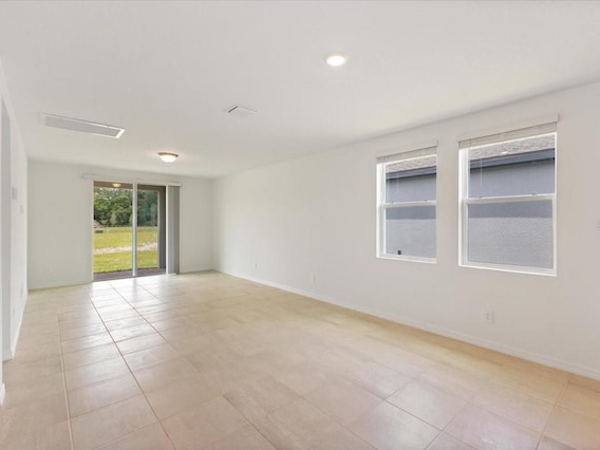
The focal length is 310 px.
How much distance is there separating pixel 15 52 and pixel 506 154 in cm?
409

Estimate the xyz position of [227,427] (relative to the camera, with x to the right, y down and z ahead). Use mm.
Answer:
(-444, 1249, 1910)

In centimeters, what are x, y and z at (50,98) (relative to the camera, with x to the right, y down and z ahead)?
(-230, -117, 292)

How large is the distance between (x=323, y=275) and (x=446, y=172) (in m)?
2.41

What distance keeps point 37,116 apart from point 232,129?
6.70 ft

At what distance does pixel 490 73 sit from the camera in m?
2.30

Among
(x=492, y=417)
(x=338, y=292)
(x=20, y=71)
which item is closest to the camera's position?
(x=492, y=417)

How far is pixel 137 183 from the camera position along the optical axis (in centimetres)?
705

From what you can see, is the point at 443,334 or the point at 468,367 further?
the point at 443,334

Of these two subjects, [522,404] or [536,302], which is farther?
[536,302]

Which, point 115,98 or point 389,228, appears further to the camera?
point 389,228

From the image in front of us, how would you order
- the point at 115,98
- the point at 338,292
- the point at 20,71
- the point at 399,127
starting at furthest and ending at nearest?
the point at 338,292, the point at 399,127, the point at 115,98, the point at 20,71

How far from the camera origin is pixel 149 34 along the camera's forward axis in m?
1.90

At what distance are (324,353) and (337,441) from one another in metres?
1.17

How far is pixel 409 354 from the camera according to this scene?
2.87 meters

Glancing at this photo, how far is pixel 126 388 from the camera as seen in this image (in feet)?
7.82

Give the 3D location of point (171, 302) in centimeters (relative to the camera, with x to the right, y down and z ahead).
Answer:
(-199, 121, 485)

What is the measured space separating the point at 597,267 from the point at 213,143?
4450 millimetres

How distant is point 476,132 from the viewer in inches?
121

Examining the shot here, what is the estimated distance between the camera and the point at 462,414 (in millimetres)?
1971

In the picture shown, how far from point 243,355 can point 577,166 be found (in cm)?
340

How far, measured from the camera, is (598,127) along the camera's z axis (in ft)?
7.89

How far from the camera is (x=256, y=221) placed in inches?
256
